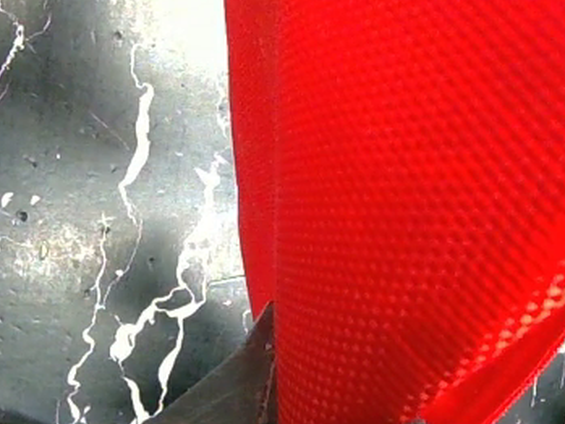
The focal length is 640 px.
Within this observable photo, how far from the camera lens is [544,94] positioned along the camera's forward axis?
0.056 meters

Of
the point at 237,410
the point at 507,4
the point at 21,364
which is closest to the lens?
the point at 507,4

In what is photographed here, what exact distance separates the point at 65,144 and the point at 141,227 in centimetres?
5.3

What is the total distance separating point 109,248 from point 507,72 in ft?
0.898

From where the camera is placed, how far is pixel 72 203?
0.298 m

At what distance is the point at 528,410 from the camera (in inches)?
18.36

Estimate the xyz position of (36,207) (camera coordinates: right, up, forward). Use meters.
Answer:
(-0.111, 0.002, 0.292)

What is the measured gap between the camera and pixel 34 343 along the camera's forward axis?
1.006 feet

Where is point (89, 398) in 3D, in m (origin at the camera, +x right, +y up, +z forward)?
(-0.099, -0.096, 0.325)

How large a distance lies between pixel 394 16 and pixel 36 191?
0.256 meters

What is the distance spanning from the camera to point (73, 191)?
297mm

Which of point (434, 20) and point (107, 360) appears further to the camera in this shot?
point (107, 360)

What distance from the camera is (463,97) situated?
0.061 metres

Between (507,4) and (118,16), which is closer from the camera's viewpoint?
(507,4)

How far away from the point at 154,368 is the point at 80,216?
9.2 cm

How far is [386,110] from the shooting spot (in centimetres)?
6.6

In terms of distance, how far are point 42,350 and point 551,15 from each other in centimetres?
30.1

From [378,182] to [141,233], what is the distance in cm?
26.2

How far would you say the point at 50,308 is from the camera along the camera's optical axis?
0.305 metres

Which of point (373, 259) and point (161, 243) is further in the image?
point (161, 243)

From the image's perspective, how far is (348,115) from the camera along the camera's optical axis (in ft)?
0.225

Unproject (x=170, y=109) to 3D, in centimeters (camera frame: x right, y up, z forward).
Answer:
(-5.3, 4.8, 30.5)

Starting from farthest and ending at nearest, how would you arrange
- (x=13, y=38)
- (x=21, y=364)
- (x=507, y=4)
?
(x=21, y=364) → (x=13, y=38) → (x=507, y=4)
